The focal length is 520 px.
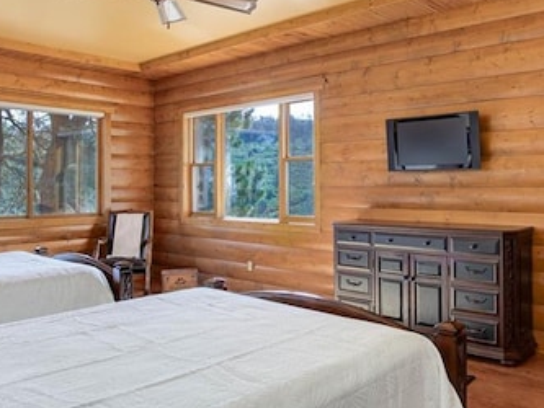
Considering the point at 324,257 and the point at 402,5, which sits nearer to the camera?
the point at 402,5

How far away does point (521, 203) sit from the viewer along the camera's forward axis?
3.70 m

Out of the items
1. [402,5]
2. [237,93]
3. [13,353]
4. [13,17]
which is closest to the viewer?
[13,353]

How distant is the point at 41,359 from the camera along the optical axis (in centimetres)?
170

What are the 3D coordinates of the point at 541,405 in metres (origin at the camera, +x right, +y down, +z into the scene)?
(1.53, 1.15, 2.77)

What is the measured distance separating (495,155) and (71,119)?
197 inches

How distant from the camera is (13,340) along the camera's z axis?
1.93 meters

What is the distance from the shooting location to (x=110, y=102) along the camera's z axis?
6906mm

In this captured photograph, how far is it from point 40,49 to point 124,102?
121 cm

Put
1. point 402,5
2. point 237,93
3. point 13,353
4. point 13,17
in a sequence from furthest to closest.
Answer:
point 237,93, point 13,17, point 402,5, point 13,353

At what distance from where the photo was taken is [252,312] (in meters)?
2.12

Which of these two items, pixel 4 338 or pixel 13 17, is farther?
pixel 13 17

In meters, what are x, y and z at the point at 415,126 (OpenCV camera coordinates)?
(1.21, -0.65, 4.24)

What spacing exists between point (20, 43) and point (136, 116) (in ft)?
5.29

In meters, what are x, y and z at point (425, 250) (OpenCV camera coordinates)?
(1.14, 0.35, 3.76)

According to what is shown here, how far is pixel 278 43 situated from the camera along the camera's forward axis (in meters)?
5.29

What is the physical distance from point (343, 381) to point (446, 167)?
2968 mm

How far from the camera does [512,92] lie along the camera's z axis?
372 centimetres

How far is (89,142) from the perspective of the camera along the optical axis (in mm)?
6875

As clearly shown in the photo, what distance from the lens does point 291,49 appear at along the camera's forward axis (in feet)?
17.7

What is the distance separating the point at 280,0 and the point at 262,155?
2006 mm

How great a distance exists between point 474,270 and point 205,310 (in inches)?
82.8

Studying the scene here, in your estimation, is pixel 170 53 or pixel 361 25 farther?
pixel 170 53
